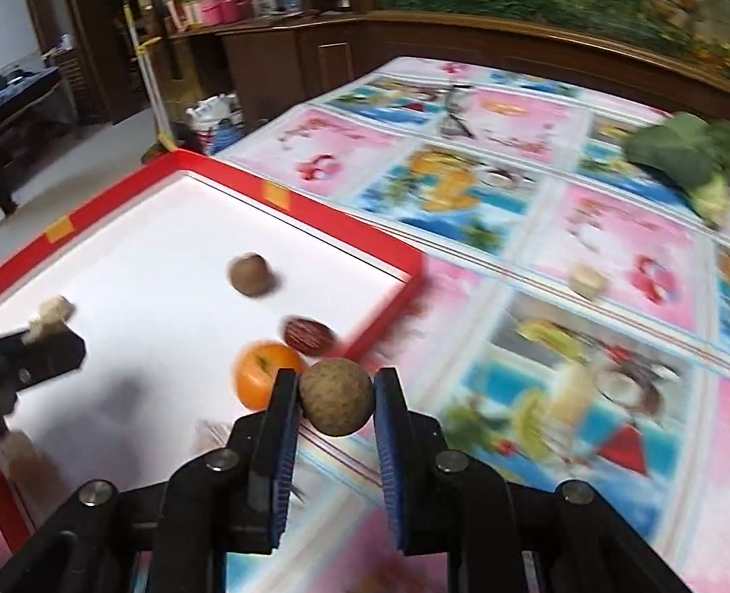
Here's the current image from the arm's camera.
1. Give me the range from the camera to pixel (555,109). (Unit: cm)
39.0
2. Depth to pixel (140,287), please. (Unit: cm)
24.5
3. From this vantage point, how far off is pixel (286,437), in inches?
3.5
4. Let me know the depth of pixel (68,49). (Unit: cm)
246.2
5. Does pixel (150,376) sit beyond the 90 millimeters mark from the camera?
Yep.
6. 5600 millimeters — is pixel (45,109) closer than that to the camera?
Yep.
